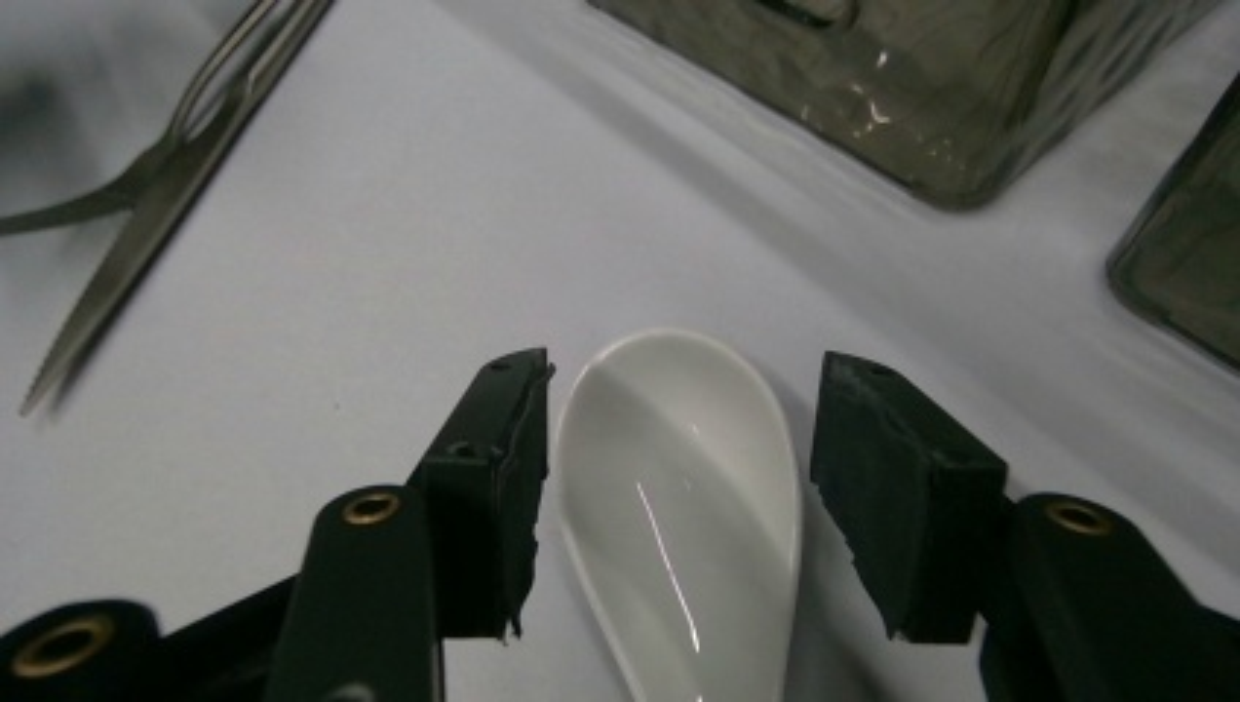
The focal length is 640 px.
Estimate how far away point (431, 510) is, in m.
0.067
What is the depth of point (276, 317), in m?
0.173
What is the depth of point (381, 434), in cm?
14.7
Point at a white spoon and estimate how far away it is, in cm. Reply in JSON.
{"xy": [674, 446], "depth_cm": 9.8}
